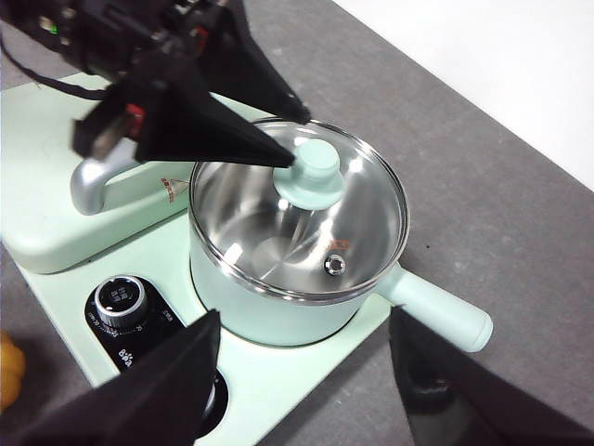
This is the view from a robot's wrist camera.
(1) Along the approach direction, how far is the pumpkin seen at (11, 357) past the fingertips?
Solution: 5 inches
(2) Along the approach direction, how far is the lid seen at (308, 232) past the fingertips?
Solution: 8 inches
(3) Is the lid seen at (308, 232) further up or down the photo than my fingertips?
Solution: Up
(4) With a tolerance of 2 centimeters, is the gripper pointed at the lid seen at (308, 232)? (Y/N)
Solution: N
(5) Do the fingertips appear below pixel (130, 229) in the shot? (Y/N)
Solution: Y
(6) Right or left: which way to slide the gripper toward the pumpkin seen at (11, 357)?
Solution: Left
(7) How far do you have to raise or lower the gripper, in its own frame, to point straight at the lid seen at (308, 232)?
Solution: Down 2 inches
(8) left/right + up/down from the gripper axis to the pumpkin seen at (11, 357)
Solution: Left 8 inches, then down 5 inches
